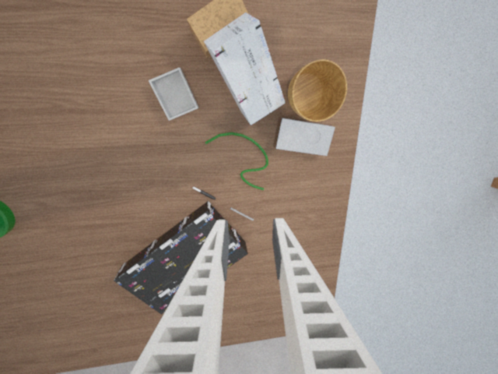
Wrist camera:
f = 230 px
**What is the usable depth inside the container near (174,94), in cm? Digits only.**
2

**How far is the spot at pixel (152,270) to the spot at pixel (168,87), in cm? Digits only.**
37

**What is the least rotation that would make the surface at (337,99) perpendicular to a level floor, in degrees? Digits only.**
6

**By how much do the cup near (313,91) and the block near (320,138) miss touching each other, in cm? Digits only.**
1

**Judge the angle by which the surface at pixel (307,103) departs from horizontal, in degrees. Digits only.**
0

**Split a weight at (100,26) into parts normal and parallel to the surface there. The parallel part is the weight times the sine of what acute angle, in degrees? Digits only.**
0

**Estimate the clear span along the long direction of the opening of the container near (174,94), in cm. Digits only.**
6

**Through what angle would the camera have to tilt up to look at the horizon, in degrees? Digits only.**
67

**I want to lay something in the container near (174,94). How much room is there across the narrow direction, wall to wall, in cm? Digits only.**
5

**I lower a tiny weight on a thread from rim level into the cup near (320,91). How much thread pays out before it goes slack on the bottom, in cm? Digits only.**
6

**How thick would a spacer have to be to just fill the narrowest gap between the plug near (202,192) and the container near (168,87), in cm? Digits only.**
14

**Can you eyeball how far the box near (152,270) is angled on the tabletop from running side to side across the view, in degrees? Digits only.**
36

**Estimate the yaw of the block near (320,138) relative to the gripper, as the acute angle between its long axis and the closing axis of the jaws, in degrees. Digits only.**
11

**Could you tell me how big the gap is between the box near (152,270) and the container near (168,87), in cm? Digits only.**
18

